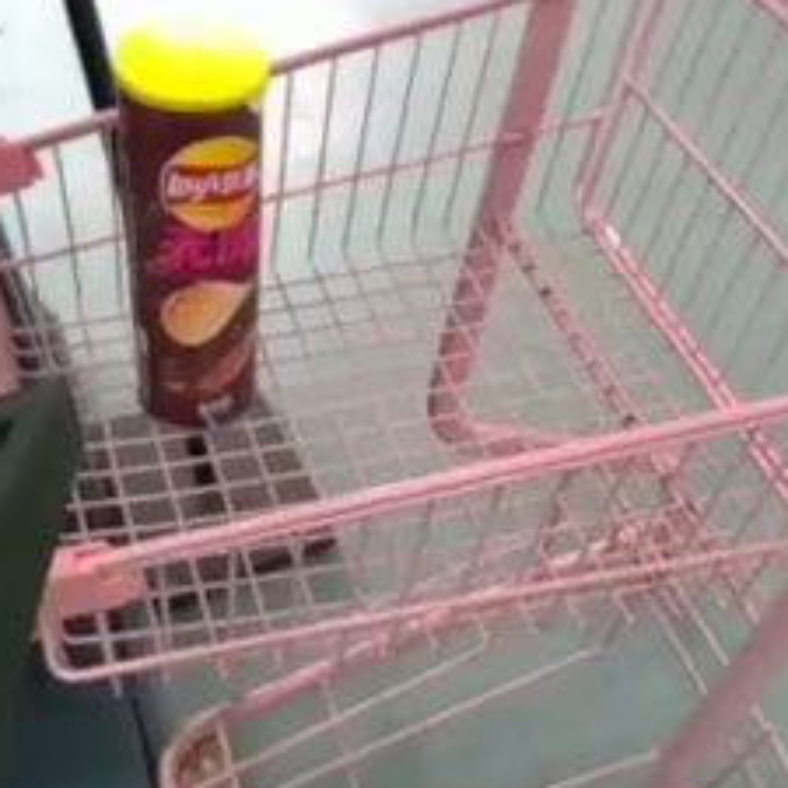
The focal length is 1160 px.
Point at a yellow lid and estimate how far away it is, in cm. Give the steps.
Pixel: (190, 64)
Edge pixels: (113, 66), (267, 66)
Size in the image = 267 - 113 = 154 px
True size: about 6.6 cm
Distance = focal length * true size / size in the image = 1160 * 6.6 / 154 = 49.7 cm
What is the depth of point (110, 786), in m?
1.012
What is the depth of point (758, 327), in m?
1.527
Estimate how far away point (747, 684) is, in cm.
59.3
